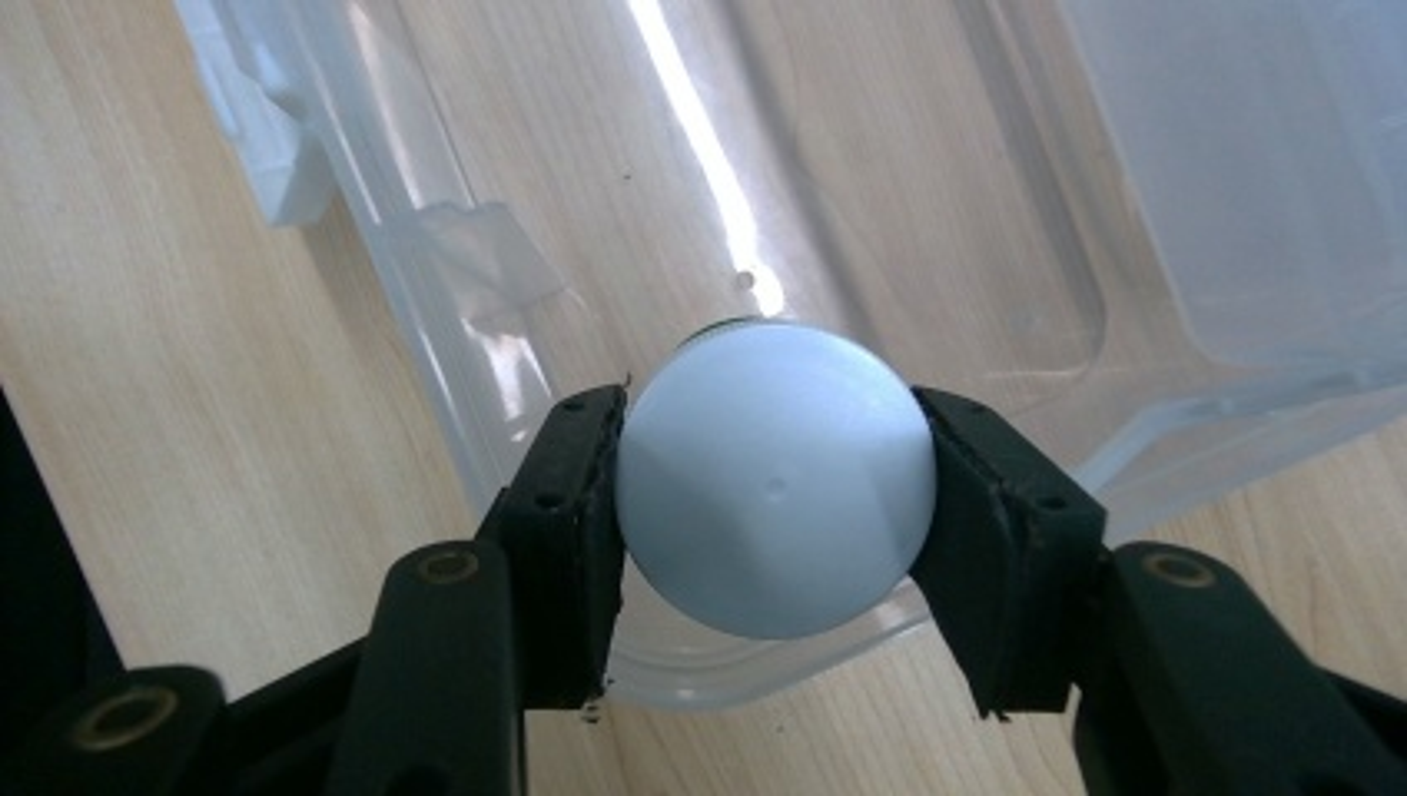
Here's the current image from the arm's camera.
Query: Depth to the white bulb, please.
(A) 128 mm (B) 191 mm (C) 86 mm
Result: (C)
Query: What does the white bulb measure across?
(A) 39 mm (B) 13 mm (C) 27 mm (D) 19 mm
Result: (A)
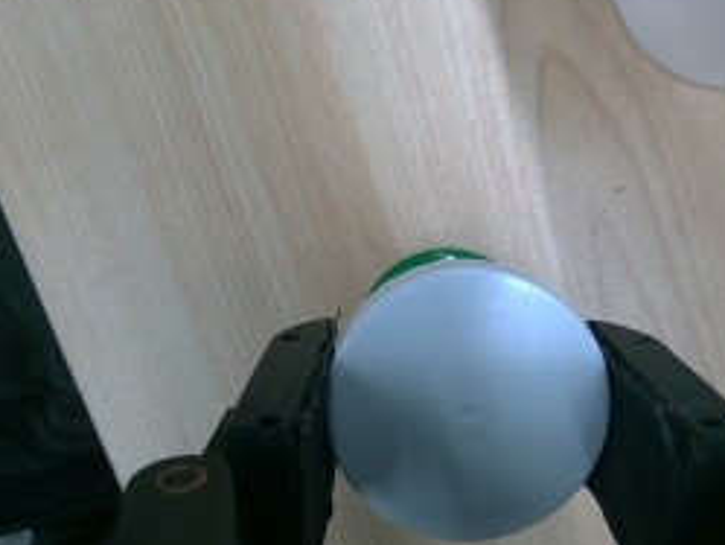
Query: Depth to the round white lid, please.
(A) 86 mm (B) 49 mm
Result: (A)
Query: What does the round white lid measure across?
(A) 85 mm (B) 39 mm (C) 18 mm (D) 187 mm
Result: (B)
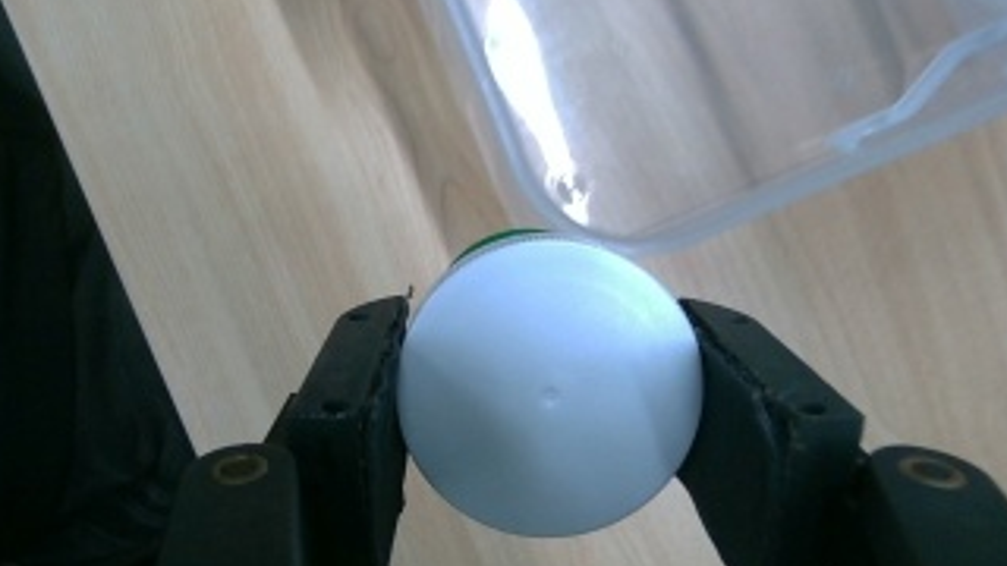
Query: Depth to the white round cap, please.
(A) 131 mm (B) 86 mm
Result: (B)
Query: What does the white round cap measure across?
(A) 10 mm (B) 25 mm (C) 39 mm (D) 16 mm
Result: (C)
